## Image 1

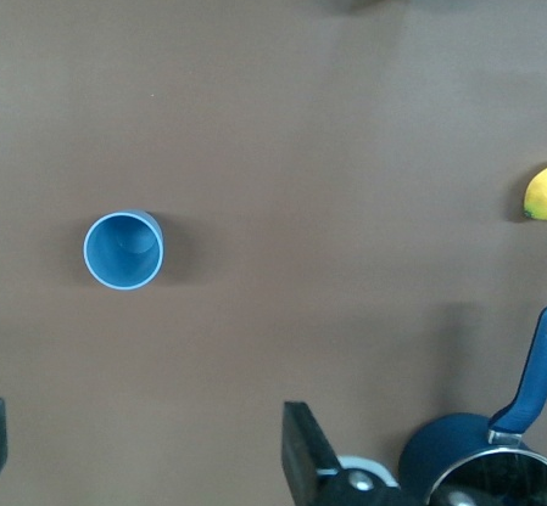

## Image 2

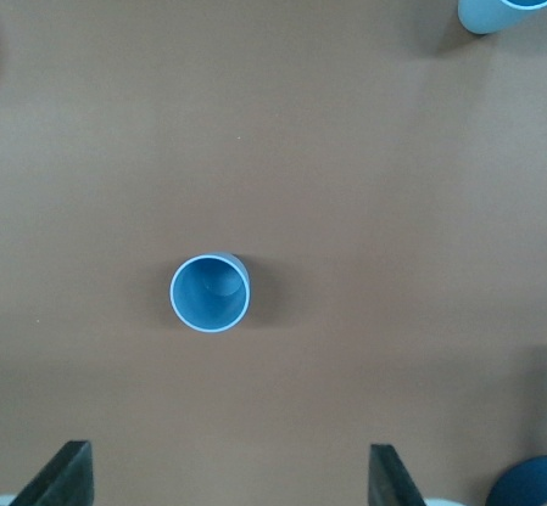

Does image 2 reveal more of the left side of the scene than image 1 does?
yes
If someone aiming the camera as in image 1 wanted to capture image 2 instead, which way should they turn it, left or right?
left
